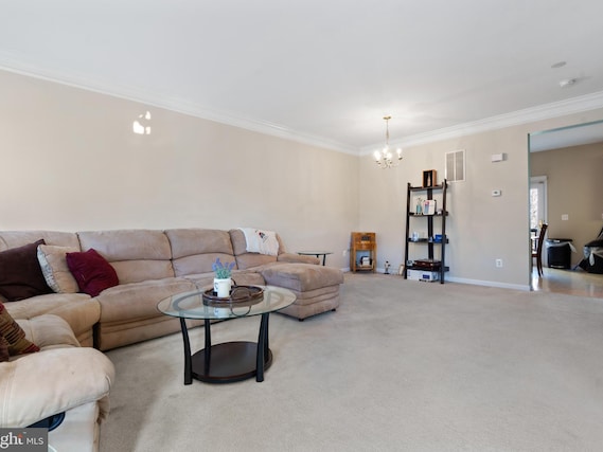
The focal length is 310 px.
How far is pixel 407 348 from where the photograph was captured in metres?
2.44

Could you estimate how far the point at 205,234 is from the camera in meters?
4.03

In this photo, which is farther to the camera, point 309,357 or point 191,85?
point 191,85

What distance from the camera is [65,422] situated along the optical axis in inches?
40.5

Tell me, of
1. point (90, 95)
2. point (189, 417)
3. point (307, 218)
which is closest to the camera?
point (189, 417)

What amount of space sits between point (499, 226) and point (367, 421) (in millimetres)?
4370

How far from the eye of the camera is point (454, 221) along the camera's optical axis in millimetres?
5332

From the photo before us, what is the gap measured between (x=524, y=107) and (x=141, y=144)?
16.9 ft

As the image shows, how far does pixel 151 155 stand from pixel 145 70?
38.6 inches

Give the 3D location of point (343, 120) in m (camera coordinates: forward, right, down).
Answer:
(4.87, 0.67, -1.65)

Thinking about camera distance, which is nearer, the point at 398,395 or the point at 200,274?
the point at 398,395

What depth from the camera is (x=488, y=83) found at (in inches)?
140

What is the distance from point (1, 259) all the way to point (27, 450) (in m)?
2.14

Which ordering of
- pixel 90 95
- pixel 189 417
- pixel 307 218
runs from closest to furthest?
pixel 189 417
pixel 90 95
pixel 307 218

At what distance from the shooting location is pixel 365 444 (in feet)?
4.59

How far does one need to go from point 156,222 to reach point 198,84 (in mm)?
1741

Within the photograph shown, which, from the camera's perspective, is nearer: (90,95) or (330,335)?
(330,335)

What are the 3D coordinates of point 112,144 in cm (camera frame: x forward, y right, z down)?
(366, -214, -93)

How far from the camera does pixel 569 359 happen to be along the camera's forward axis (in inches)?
86.2

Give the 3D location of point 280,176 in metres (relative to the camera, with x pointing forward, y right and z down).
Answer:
(5.31, -0.35, -0.84)

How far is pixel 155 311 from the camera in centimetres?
268

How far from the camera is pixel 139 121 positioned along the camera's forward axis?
3.85 metres

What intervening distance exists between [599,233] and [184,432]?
826 cm
